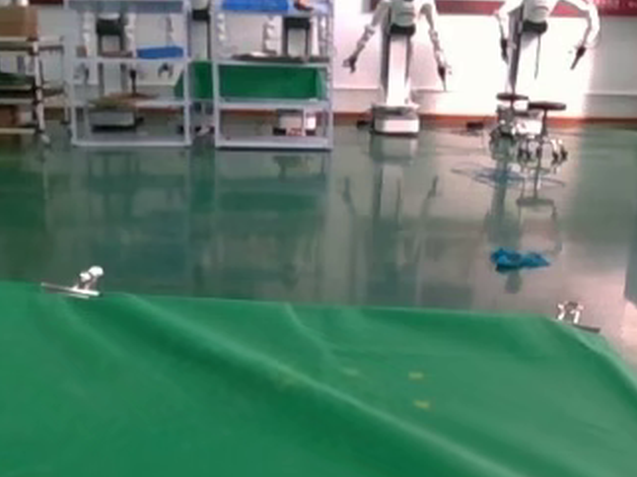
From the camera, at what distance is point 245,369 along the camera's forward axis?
2.218 feet

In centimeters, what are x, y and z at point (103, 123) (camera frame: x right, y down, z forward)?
(-144.0, -76.7, 517.0)

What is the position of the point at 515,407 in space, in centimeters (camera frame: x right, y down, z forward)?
(16.2, 14.0, 63.7)

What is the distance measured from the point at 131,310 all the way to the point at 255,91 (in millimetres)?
4331

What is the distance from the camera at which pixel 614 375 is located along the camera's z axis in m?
0.699

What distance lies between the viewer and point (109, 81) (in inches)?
202.71

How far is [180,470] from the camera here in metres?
0.519

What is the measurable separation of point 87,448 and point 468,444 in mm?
280

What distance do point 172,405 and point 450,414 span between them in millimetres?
223

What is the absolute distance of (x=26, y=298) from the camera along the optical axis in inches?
31.77

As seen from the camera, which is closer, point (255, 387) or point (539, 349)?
point (255, 387)

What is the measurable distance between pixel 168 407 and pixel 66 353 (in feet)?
0.457

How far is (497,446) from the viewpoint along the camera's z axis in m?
0.574

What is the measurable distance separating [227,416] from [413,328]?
0.864ft

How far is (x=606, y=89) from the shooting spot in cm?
584.3

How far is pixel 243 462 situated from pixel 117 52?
4848mm

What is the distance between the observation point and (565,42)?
18.388ft

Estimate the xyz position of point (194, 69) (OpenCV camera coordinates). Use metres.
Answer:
(-0.797, -1.069, 4.984)

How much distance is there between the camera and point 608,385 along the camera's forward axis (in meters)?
0.682
